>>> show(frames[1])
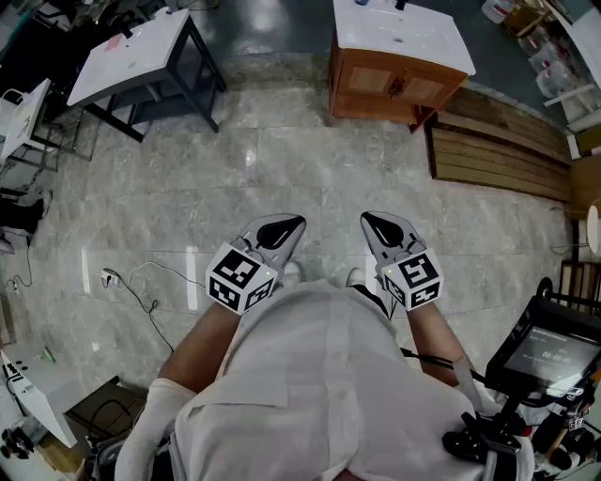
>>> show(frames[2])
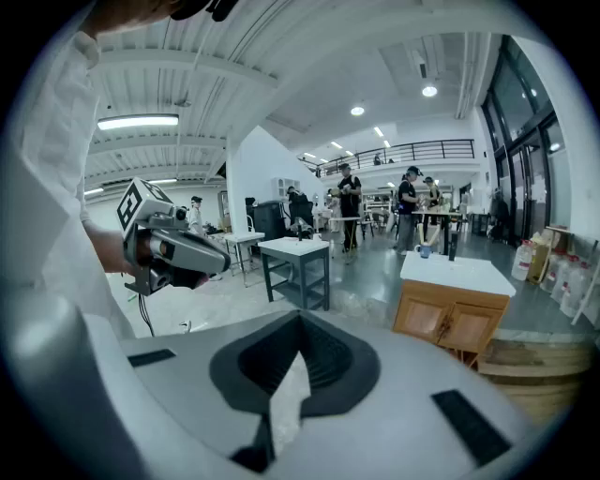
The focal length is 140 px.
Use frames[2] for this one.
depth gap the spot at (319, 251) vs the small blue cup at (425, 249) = 0.57 meters
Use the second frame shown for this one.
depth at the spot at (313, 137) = 7.01 meters
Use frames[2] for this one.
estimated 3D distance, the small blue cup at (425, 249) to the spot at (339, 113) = 7.87 meters
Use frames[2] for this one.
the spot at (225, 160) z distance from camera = 3.21 meters
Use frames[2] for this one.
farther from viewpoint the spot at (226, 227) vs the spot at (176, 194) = the spot at (176, 194)
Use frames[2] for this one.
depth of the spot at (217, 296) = 1.87 meters
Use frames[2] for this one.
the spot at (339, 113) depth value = 5.32 meters
